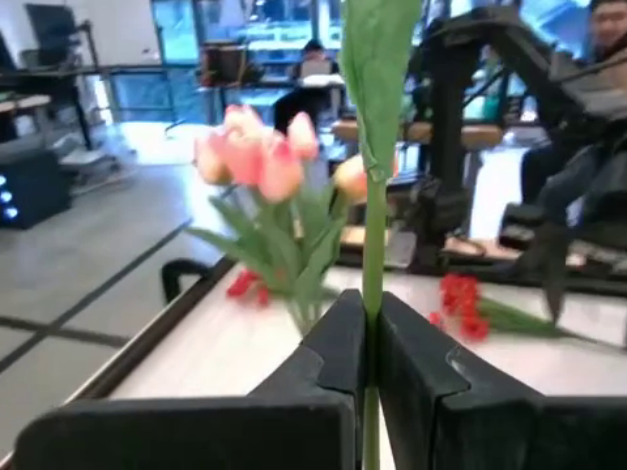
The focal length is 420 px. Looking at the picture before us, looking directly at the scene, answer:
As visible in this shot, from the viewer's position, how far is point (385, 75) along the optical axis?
3.66 inches

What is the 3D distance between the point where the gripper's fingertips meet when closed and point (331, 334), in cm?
3.2

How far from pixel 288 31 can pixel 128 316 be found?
3.19 metres

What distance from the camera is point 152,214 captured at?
3.17 m

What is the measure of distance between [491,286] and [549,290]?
13.25 inches

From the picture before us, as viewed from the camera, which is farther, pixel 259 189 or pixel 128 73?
pixel 128 73

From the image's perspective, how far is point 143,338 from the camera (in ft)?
1.95

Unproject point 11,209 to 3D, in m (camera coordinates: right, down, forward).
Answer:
(-2.062, -0.174, 2.942)

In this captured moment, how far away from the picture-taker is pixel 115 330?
1.94 metres

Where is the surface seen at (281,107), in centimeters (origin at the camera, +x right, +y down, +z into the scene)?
(-31.0, -124.6, 416.3)

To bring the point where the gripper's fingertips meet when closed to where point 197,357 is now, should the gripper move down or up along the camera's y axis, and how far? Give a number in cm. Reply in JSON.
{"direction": "down", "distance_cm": 14.5}

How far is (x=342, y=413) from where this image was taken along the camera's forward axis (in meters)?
0.04

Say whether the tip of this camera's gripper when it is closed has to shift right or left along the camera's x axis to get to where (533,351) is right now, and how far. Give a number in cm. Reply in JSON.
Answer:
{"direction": "right", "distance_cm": 28.0}

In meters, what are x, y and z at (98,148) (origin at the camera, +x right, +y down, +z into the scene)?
(-2.132, -0.864, 4.272)

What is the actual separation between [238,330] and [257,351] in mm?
59

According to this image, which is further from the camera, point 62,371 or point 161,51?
point 161,51

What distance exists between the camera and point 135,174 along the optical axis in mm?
4036

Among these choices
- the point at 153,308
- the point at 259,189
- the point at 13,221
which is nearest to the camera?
the point at 259,189

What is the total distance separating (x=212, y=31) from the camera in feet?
13.62

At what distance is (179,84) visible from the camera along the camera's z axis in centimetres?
478.0

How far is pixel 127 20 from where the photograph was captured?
461.7 cm

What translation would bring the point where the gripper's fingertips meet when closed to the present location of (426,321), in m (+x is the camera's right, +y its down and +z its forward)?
(0.009, -0.003, -0.024)

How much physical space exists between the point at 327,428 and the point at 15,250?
129.17 inches

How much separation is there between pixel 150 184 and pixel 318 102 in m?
1.69

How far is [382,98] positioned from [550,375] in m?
0.54

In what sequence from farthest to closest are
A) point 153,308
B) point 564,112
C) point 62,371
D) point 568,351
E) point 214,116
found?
point 214,116 → point 153,308 → point 62,371 → point 568,351 → point 564,112

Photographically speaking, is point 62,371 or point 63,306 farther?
point 63,306
